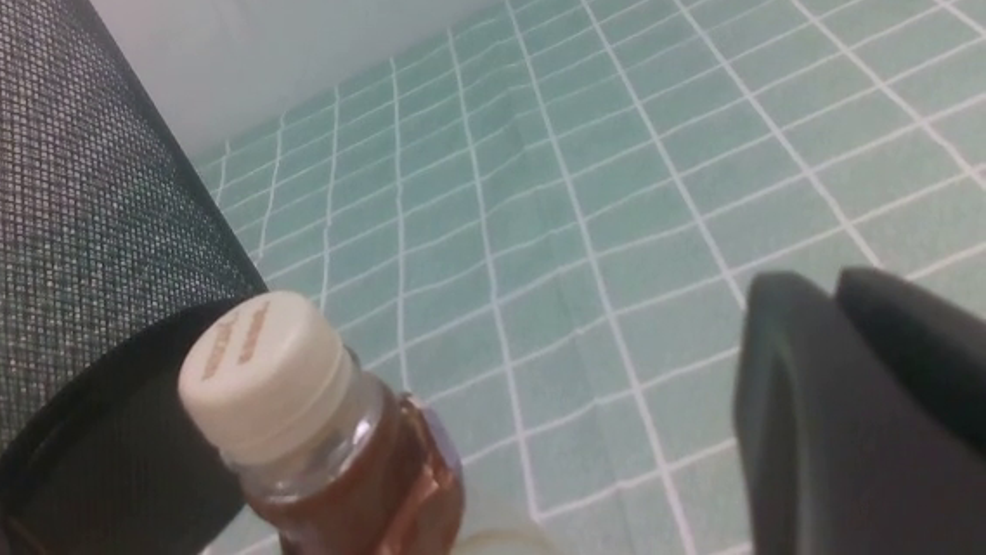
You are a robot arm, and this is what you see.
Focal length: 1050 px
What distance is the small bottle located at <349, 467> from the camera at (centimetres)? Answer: about 21.1 cm
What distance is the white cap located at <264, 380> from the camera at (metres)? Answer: about 0.202 m
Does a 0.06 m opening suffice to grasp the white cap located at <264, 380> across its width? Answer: yes
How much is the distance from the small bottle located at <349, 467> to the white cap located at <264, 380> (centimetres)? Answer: about 2.6 cm
